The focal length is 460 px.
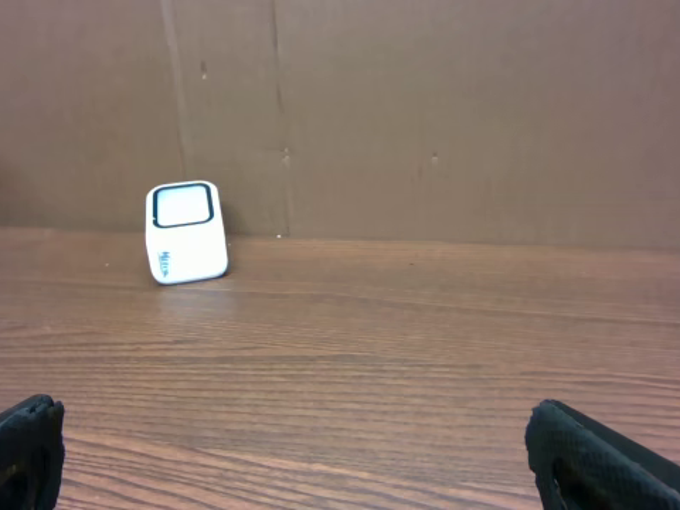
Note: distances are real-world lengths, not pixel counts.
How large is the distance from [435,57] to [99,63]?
44.1cm

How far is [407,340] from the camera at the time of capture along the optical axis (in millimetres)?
430

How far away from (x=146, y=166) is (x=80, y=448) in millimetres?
440

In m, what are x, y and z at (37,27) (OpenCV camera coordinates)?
(-0.410, -0.309, 0.590)

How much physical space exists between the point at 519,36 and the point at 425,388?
39.9cm

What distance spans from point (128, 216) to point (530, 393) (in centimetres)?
60.1

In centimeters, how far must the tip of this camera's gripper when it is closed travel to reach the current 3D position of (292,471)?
23.5

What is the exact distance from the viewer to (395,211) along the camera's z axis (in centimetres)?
62.3

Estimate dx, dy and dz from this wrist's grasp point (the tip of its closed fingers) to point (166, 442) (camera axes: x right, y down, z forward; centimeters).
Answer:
(-11.9, 10.1, 22.8)

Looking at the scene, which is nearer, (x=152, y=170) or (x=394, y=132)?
(x=394, y=132)

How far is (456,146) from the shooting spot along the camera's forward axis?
22.71 inches

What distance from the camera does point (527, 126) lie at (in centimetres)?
55.5

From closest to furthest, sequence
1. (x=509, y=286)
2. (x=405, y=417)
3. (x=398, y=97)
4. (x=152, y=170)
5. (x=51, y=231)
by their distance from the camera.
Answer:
(x=405, y=417)
(x=509, y=286)
(x=398, y=97)
(x=152, y=170)
(x=51, y=231)

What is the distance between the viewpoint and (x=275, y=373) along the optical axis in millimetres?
391

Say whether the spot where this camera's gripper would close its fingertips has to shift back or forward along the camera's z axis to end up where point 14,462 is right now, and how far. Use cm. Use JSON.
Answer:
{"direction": "back", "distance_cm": 1.9}

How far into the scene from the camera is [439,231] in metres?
0.63

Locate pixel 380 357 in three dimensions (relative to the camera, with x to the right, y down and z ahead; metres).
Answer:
(0.035, 0.090, 0.409)

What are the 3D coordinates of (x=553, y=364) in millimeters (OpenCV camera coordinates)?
(178, 92, 397)

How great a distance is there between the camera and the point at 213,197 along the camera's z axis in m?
0.57

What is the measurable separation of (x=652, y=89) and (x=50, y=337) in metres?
0.69

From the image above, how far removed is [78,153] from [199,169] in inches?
7.68

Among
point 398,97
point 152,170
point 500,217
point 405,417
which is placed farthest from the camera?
point 152,170

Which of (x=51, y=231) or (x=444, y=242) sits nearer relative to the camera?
(x=444, y=242)

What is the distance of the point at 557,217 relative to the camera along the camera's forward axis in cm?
59.6

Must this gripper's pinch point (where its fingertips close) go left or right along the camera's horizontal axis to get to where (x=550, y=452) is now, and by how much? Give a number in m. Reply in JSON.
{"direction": "right", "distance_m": 0.047}

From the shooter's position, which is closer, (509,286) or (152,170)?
(509,286)

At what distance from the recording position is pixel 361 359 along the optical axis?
407 mm
